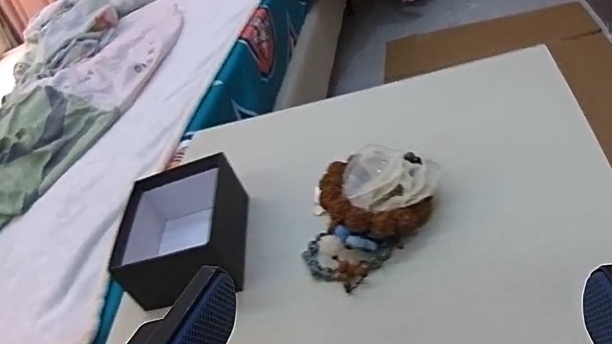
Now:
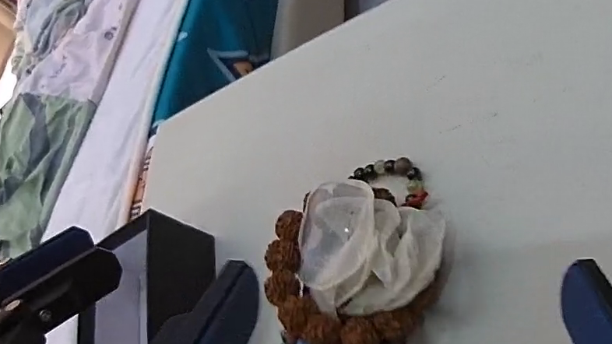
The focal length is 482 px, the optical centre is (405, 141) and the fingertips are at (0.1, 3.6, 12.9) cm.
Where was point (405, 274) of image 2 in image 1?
[420, 185]
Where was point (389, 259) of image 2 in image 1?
[410, 178]
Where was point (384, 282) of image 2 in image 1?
[405, 190]
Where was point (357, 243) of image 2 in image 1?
[389, 172]
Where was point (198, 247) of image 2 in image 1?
[240, 198]
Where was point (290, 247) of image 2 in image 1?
[338, 176]
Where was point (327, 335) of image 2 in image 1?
[360, 220]
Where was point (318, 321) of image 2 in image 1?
[355, 212]
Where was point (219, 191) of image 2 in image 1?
[256, 172]
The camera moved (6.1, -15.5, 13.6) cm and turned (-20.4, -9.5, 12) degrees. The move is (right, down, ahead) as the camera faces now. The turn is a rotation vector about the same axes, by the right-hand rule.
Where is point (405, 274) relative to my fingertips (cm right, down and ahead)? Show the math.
In image 1: (420, 185)
Lens distortion: small
With the camera's turn undone = (420, 185) rotated by (20.4, 9.5, -12) degrees = (494, -3)
Shift in y = -3 − 274 = -277 px
Pixels from centre = -3 − 141 = -144 px
Depth = (focal length × move down − pixels from centre × move ahead) ÷ shift = (482 × (-15.5) − (-144) × 13.6) ÷ (-277) = (-7471 − (-1958.4)) ÷ (-277) = -5512.6 ÷ (-277) = 19.9 cm
Right of the camera = (x − centre x) × depth ÷ focal length = (405 − 405) × 19.9 ÷ 482 = 0.0 cm
Down from the camera = (y − centre y) × depth ÷ focal length = (274 − 141) × 19.9 ÷ 482 = 5.5 cm
From the fingertips = (right, down, depth) − fingertips = (0.0, 5.5, 19.9) − (0.1, 3.6, 12.9) = (-0.1, 1.9, 7.0) cm
Would the fingertips close on that exact spot? no
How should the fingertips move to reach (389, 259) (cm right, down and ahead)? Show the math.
In image 1: (410, 178)
Lens distortion: small
With the camera's turn undone = (410, 178) rotated by (20.4, 9.5, -12) degrees = (482, -8)
Shift in y = -8 − 259 = -267 px
Pixels from centre = -8 − 141 = -149 px
Depth = (focal length × move down − pixels from centre × move ahead) ÷ shift = (482 × (-15.5) − (-149) × 13.6) ÷ (-267) = (-7471 − (-2026.4)) ÷ (-267) = -5444.6 ÷ (-267) = 20.4 cm
Right of the camera = (x − centre x) × depth ÷ focal length = (389 − 405) × 20.4 ÷ 482 = -0.7 cm
Down from the camera = (y − centre y) × depth ÷ focal length = (259 − 141) × 20.4 ÷ 482 = 5.0 cm
From the fingertips = (right, down, depth) − fingertips = (-0.7, 5.0, 20.4) − (0.1, 3.6, 12.9) = (-0.8, 1.4, 7.5) cm
Would the fingertips close on that exact spot? no
